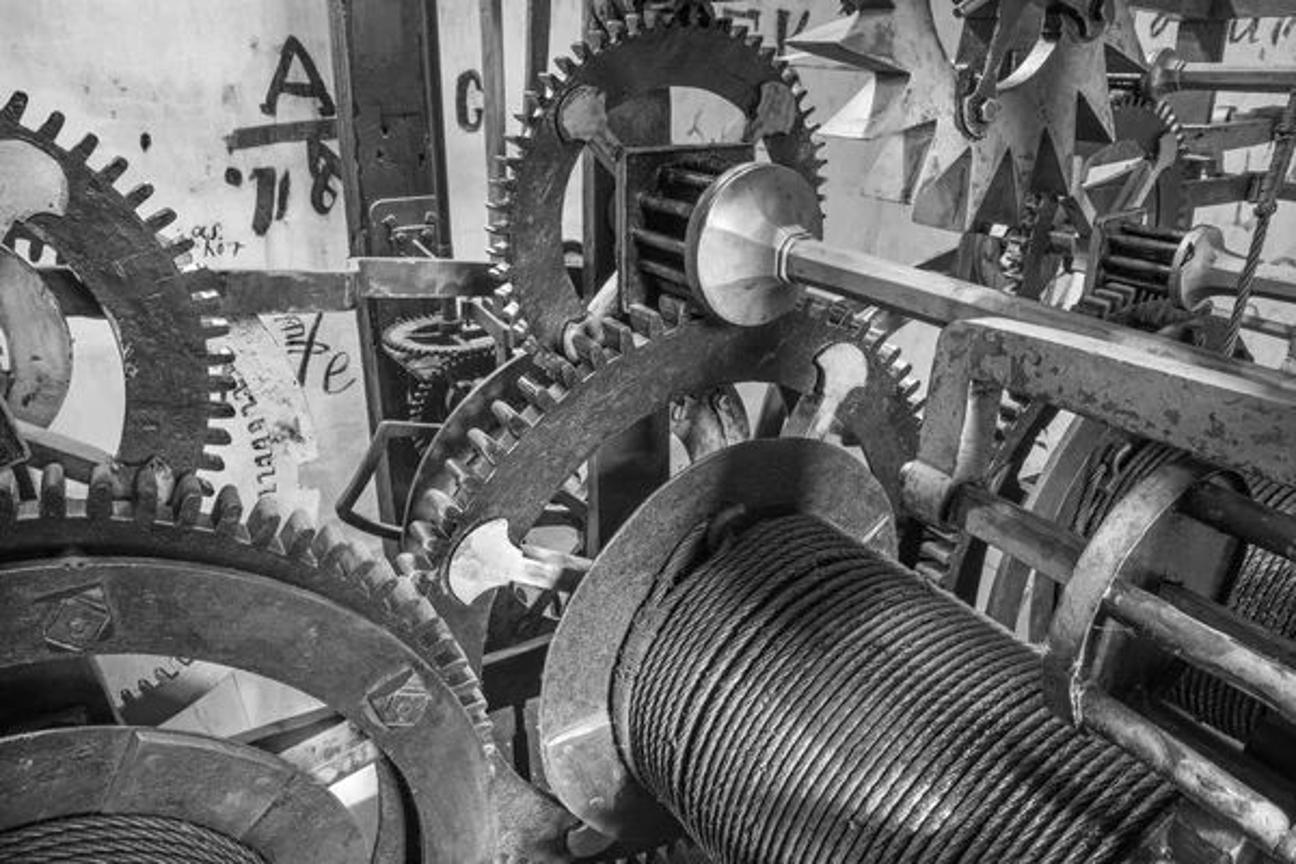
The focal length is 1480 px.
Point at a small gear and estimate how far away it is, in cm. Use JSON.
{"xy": [618, 85], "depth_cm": 135.4}
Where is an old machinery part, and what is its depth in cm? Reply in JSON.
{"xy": [618, 394], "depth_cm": 121.8}
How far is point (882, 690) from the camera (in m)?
1.14
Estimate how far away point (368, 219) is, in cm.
178.0
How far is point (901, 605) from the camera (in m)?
1.21
